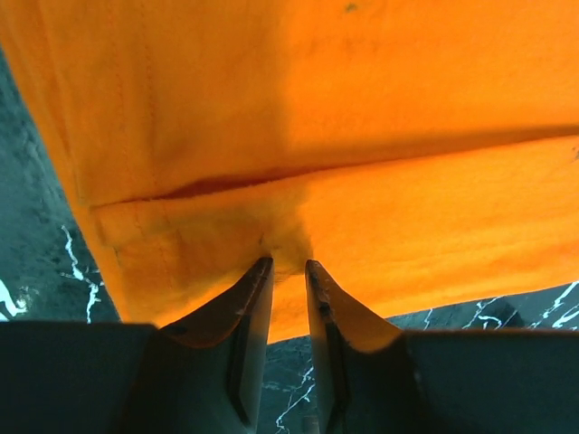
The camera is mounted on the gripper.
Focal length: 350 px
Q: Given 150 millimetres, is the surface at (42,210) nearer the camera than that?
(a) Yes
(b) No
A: (a)
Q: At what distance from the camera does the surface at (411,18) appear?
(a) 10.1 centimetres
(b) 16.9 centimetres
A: (a)
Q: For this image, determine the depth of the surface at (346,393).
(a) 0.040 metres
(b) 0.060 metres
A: (b)
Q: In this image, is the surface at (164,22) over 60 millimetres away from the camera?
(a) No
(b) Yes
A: (b)
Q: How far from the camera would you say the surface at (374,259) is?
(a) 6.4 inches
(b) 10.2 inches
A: (a)
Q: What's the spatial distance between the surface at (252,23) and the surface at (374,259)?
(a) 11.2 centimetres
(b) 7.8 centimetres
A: (a)
